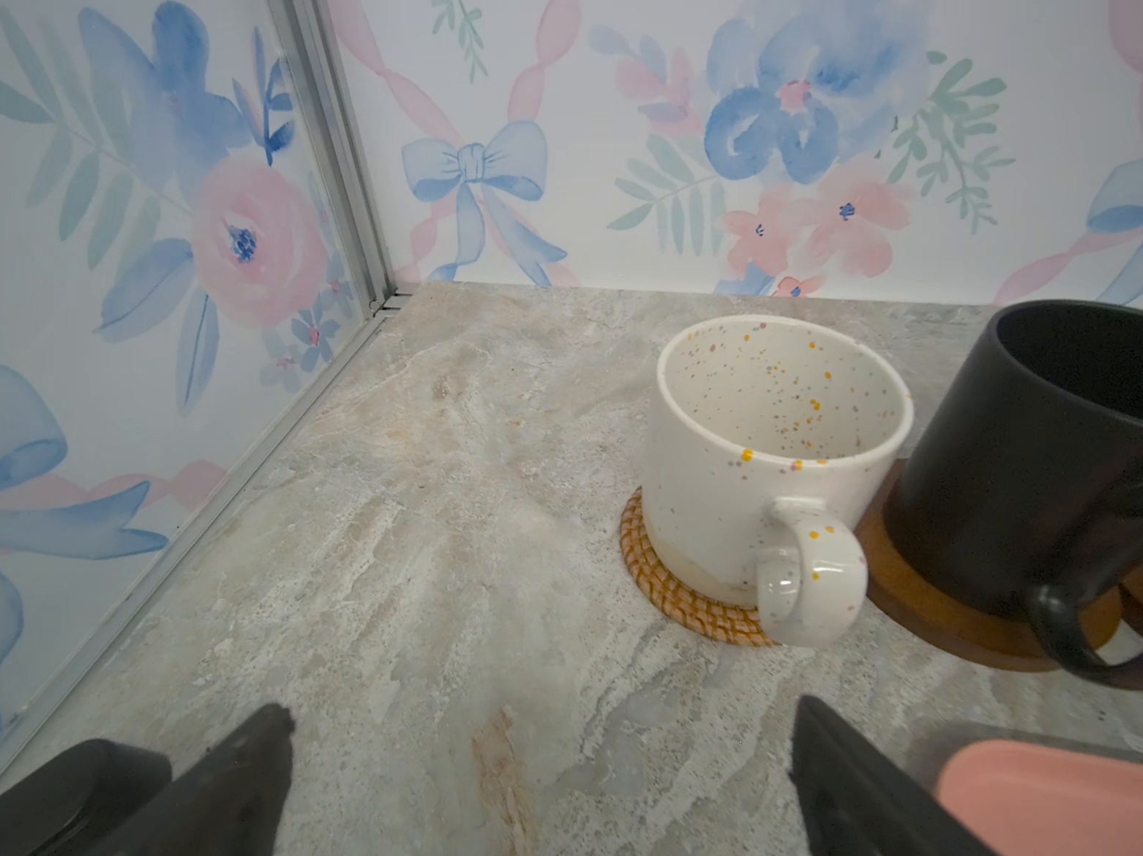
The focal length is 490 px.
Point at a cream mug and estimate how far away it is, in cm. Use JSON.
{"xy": [715, 485], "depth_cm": 17.2}
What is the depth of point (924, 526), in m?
0.216
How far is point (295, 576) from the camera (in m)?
0.262
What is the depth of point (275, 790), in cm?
8.9
